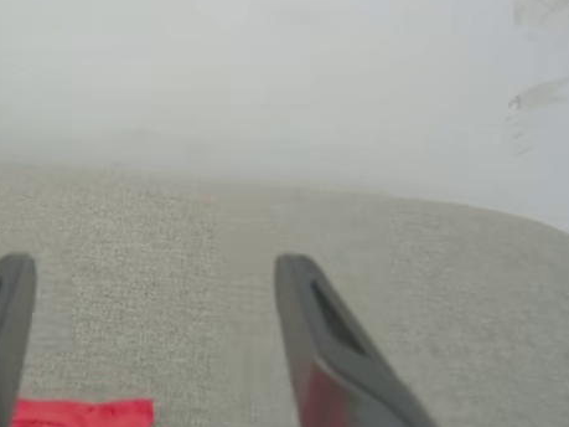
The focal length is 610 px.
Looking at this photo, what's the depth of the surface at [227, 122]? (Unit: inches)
21.4 inches
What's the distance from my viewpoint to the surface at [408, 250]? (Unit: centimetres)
38.1 centimetres
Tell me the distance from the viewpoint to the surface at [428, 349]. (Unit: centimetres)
31.1 centimetres
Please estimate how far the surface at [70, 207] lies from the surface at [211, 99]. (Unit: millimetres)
221 millimetres
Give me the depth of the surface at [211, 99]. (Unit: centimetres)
53.0 centimetres
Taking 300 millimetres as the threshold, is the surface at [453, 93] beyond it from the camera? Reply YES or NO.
YES
